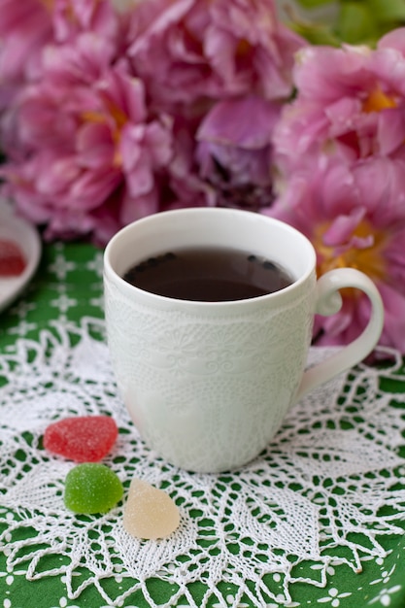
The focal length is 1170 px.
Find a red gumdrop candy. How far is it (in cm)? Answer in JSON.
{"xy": [82, 437], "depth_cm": 47.3}
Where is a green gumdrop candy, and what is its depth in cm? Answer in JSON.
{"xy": [91, 489], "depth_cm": 44.2}
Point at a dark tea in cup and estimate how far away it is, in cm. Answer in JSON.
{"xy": [209, 275], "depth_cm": 47.3}
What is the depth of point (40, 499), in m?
0.448
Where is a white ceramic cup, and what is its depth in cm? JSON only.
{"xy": [220, 344], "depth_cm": 42.0}
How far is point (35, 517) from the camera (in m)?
0.439
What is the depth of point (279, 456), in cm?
47.6
